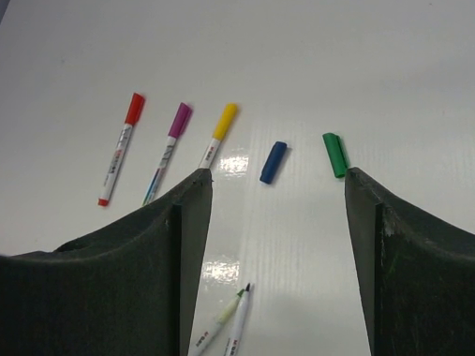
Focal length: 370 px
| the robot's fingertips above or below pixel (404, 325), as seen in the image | above |
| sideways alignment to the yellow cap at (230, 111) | 5 centimeters left |
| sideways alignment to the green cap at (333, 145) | 5 centimeters right |
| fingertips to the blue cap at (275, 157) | 20 centimeters |
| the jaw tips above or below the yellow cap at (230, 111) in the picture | below |
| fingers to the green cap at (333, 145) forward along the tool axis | 12 centimeters |
